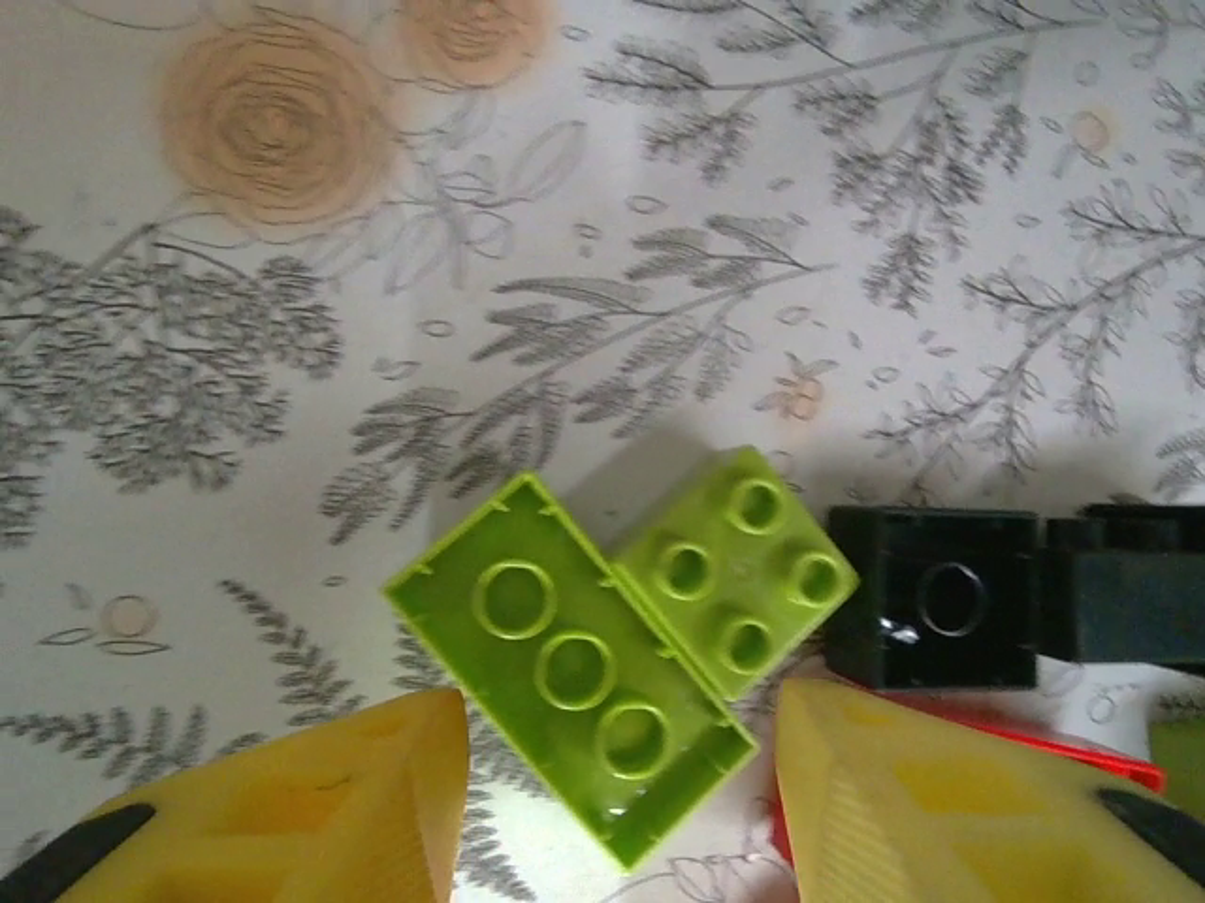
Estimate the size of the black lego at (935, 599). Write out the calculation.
True size ≈ 3.2 cm
Edges: (852, 598), (1037, 602)
Apparent size = √((1037 − 852)² + (602 − 598)²) = 185 px
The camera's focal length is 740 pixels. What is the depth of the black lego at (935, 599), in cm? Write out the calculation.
Depth = focal length × true size / apparent size = 740 × 3.2 / 185 = 12.8 cm
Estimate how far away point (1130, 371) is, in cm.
16.4
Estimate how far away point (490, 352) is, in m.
0.137
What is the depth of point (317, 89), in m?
0.134
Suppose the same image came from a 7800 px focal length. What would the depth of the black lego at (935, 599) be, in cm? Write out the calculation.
Depth = focal length × true size / apparent size = 7800 × 3.2 / 185 = 134.9 cm
